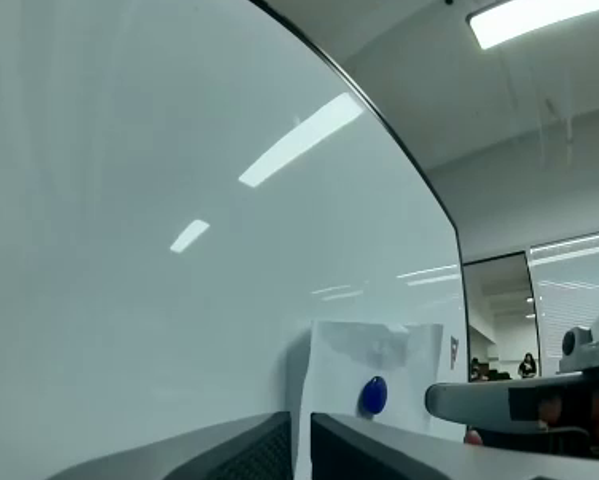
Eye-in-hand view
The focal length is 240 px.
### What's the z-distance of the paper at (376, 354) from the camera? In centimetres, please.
The camera is 17.1 centimetres from the paper at (376, 354).

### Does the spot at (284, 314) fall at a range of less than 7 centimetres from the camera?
No

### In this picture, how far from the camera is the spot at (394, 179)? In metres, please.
It's about 0.310 metres away.

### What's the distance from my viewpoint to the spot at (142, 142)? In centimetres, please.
Around 10.1 centimetres.

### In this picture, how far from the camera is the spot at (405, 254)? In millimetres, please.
Roughly 266 millimetres.

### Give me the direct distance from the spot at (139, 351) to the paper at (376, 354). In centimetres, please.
roughly 16.5 centimetres

